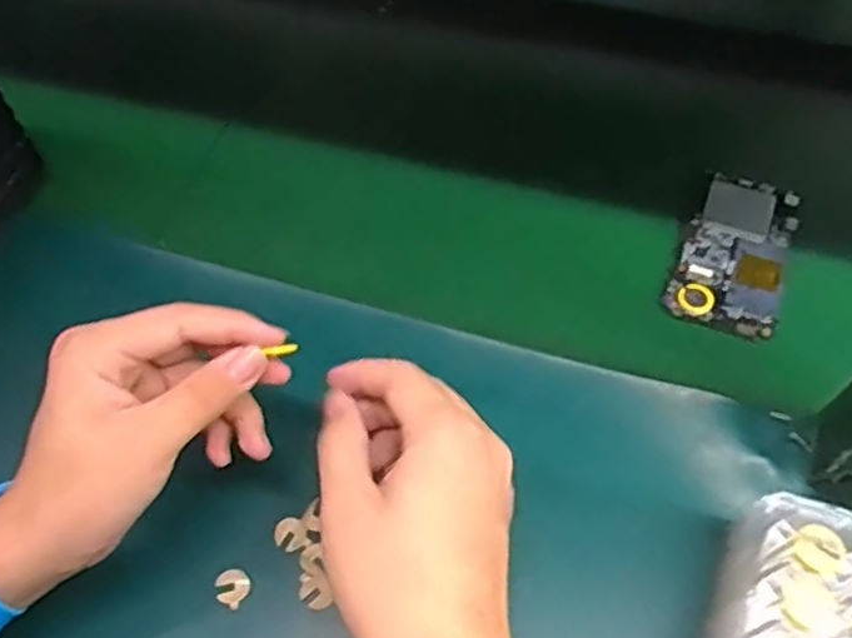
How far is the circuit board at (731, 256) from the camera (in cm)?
51.6
